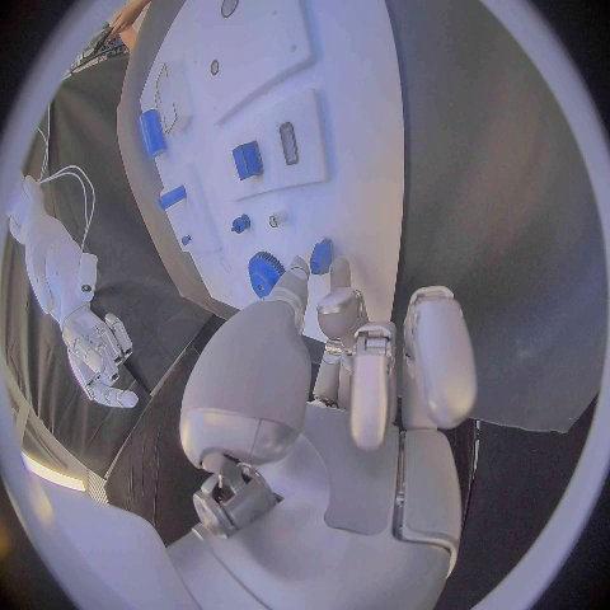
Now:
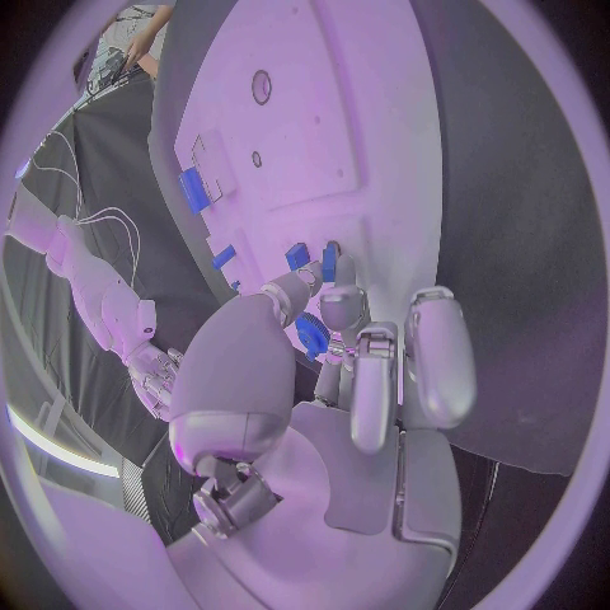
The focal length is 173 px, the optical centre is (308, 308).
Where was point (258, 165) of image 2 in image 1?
[215, 73]
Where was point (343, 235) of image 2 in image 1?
[297, 114]
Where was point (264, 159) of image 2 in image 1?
[222, 63]
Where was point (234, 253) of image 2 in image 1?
[185, 194]
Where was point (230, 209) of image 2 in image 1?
[185, 144]
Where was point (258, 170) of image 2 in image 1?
[215, 78]
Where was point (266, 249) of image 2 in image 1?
[216, 177]
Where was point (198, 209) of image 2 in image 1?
[153, 150]
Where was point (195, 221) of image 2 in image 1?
[152, 184]
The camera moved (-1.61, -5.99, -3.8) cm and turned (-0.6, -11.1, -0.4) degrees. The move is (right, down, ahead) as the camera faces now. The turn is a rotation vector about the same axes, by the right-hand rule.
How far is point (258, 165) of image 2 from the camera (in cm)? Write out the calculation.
Match in image 1: (215, 73)
Lens distortion: too large to triangulate
Estimated depth ≈ 13.2 cm
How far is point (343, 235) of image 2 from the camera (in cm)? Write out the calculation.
Match in image 1: (297, 114)
Lens distortion: too large to triangulate
Estimated depth ≈ 12.3 cm
